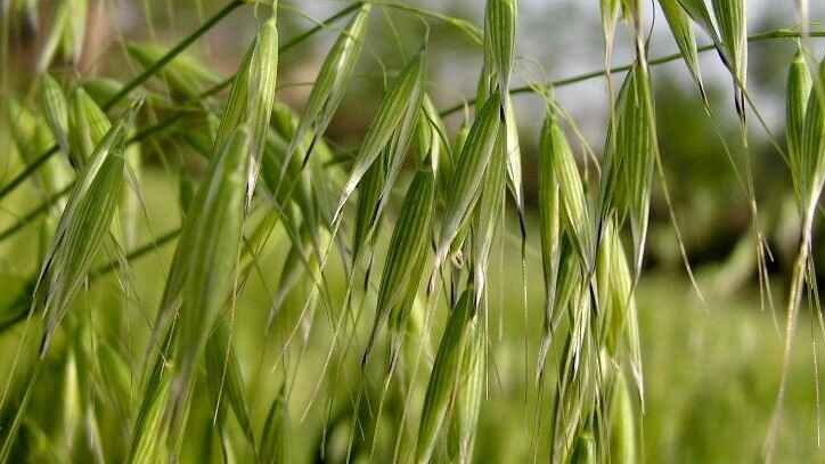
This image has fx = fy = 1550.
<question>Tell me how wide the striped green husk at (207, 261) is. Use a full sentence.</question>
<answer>The breadth of the striped green husk at (207, 261) is about 0.5 cm.</answer>
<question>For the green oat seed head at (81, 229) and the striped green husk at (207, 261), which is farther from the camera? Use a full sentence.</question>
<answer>Of the pair the green oat seed head at (81, 229) and the striped green husk at (207, 261), the one farther out is the green oat seed head.</answer>
